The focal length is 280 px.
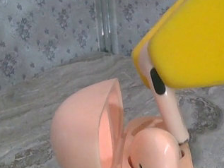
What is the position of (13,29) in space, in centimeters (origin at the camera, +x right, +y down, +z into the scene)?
(-20.4, -11.4, 61.6)

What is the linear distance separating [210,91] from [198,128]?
0.135m

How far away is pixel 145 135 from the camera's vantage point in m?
0.068

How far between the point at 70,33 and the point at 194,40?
70.1 cm

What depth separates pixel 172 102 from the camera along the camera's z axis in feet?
0.253

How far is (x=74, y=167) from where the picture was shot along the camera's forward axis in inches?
2.53

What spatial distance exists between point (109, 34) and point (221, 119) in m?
0.491

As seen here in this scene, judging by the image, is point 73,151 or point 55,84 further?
point 55,84

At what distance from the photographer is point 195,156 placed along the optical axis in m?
0.350

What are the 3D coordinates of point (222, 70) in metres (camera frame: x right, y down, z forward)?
(0.027, -0.003, 0.065)

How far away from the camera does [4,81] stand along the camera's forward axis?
0.621 m

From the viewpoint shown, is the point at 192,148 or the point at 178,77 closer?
the point at 178,77

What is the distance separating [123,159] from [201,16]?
0.041m

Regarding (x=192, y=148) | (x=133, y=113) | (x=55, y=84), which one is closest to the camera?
(x=192, y=148)

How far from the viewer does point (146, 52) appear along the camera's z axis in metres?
0.079

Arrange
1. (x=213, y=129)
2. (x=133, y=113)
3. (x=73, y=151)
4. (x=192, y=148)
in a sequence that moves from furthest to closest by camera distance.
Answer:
(x=133, y=113) > (x=213, y=129) > (x=192, y=148) > (x=73, y=151)

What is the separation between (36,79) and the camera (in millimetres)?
629

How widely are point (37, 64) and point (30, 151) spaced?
32.5 centimetres

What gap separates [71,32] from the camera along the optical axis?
0.747 m

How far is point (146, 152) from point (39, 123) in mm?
415

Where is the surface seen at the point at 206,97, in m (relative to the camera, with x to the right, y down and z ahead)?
(0.175, 0.025, 0.494)

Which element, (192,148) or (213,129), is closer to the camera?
(192,148)

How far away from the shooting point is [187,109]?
0.459m
